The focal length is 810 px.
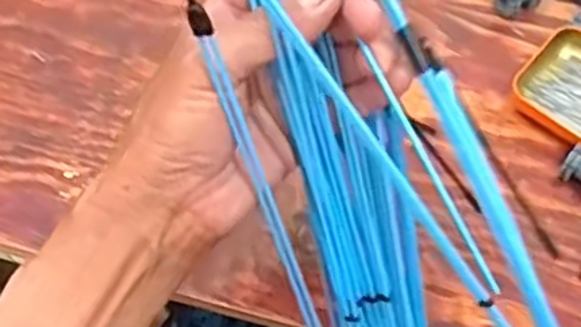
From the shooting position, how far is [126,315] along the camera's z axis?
1.133 ft

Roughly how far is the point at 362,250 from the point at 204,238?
8.3 centimetres

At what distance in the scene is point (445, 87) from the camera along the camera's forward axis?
1.126 ft

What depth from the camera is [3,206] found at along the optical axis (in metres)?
0.496

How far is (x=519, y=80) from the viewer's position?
0.526 m

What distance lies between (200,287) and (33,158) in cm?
13.7

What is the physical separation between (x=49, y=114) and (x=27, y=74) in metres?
0.037

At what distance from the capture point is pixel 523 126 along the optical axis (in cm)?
52.4

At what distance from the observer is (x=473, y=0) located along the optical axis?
59.0 centimetres

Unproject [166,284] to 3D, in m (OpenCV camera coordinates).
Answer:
(-0.053, 0.052, 0.350)

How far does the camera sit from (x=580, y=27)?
0.539 metres

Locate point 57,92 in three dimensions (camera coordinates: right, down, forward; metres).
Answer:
(-0.149, -0.045, 0.539)

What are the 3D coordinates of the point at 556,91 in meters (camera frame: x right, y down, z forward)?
(0.177, -0.048, 0.533)

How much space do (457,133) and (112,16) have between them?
307 mm

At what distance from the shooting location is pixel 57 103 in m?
0.537

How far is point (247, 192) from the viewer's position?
0.347 metres

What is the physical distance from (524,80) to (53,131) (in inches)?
12.02
